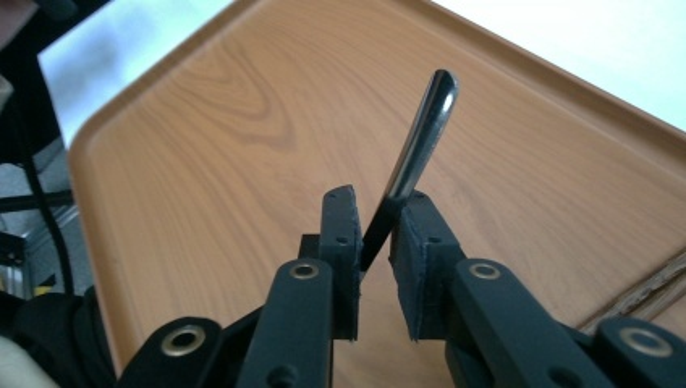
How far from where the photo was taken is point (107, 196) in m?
0.25

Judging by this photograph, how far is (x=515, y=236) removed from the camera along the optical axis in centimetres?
15.3

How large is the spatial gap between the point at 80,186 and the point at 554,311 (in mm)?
305

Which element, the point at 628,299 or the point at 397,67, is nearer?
the point at 628,299

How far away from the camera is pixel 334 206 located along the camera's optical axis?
0.317 feet

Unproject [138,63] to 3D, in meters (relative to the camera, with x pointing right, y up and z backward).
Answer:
(-0.185, 0.118, -0.317)

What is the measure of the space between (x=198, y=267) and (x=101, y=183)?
12.5 cm

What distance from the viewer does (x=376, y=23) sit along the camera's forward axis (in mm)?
239

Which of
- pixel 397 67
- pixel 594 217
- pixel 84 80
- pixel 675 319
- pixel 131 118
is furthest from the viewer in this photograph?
pixel 84 80

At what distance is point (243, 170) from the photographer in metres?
0.22

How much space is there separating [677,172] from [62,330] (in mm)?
469

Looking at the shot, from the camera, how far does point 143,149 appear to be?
26.1 cm

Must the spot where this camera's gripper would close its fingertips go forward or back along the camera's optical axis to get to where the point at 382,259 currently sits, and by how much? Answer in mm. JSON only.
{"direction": "forward", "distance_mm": 55}

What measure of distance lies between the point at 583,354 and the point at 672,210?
13.4cm

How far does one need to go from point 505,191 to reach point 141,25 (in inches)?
14.63

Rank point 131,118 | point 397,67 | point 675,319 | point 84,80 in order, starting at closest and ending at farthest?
point 675,319, point 397,67, point 131,118, point 84,80

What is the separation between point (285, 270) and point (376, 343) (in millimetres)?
99

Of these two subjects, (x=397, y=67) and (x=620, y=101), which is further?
(x=397, y=67)

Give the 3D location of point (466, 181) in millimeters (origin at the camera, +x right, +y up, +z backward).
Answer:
(61, 6, -171)

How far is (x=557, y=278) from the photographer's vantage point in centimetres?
14.2

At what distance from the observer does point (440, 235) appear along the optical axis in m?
0.08

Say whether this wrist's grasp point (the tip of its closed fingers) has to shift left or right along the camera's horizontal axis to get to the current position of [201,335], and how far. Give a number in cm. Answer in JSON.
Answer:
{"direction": "left", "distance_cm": 3.2}

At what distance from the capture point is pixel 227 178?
221 mm

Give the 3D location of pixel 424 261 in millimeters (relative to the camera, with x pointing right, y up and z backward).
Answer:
(18, -15, -77)

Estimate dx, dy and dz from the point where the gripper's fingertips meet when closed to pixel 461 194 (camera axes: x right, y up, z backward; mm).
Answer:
(49, 6, -57)

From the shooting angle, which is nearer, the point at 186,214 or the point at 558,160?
the point at 558,160

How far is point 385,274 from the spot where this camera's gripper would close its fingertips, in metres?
0.06
